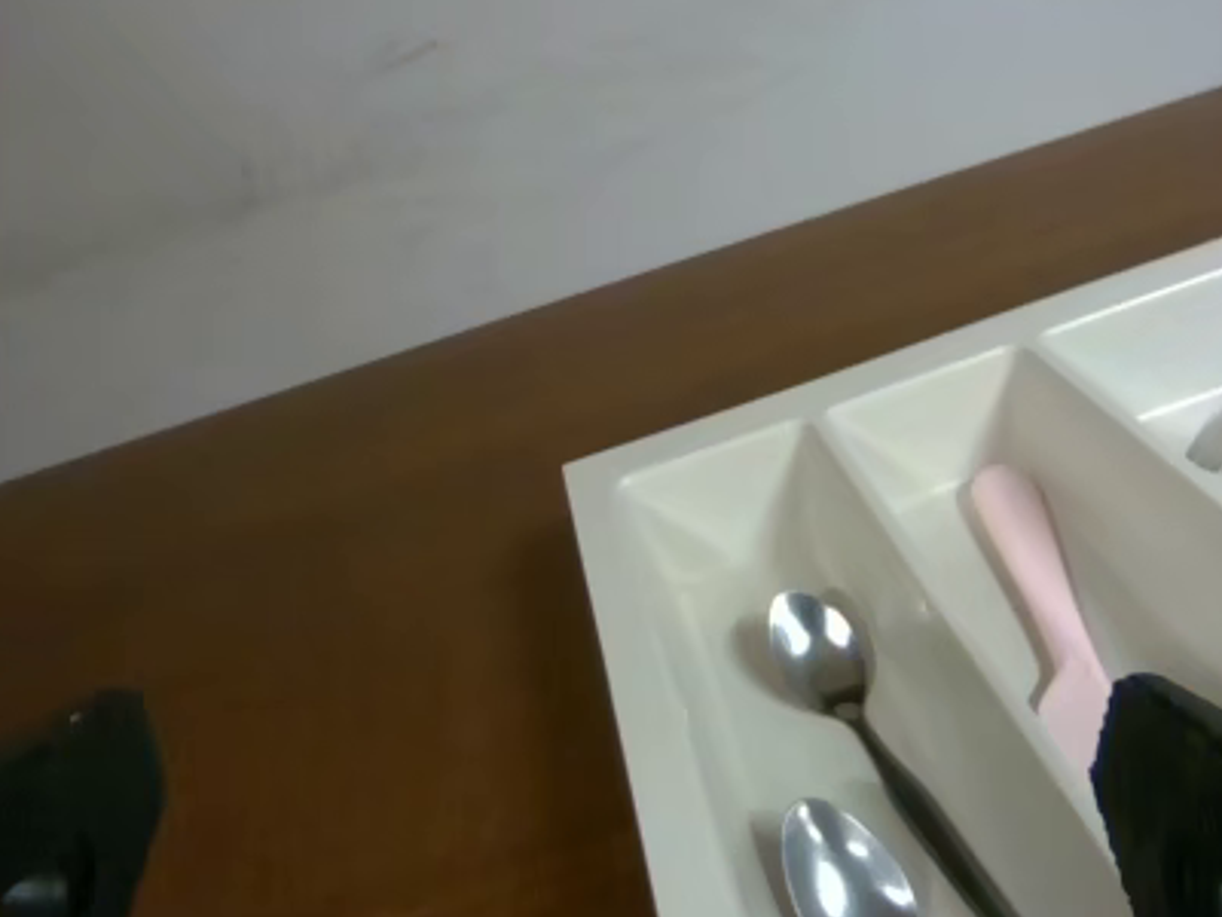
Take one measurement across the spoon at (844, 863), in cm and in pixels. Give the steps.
Actual size ~ 2.8 cm
Edges: (783, 863), (896, 863)
Size in pixels = 896 - 783 = 113 px
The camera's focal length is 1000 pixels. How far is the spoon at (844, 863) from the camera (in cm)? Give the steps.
Depth = focal length * actual size / size in pixels = 1000 * 2.8 / 113 = 24.8 cm
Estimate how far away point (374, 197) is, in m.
0.58
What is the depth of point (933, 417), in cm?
36.2
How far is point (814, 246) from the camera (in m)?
0.59
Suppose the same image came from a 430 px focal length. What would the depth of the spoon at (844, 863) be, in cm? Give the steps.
Depth = focal length * actual size / size in pixels = 430 * 2.8 / 113 = 10.7 cm
